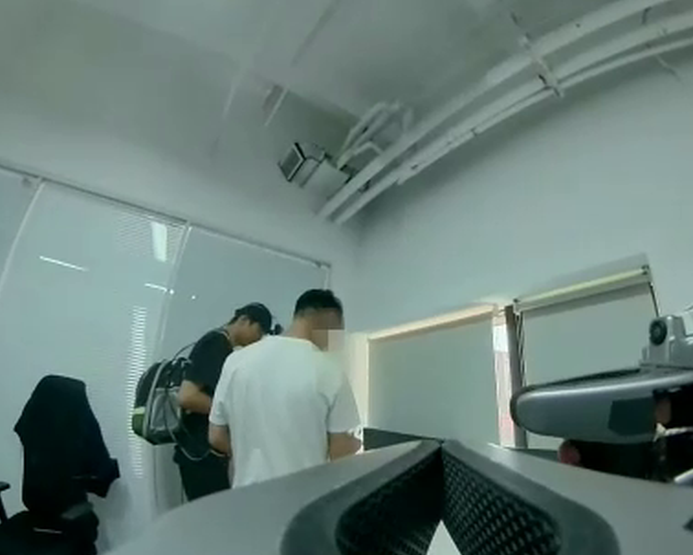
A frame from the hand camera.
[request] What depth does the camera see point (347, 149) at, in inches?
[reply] approx. 93.1 inches
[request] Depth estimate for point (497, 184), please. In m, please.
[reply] approx. 1.530 meters
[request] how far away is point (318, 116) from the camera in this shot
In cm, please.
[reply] approx. 283.0 centimeters
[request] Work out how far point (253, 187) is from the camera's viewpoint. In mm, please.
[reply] approx. 2510 millimeters
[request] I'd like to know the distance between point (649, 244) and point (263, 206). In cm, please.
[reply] approx. 269.1 centimeters
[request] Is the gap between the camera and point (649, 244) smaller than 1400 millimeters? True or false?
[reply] true
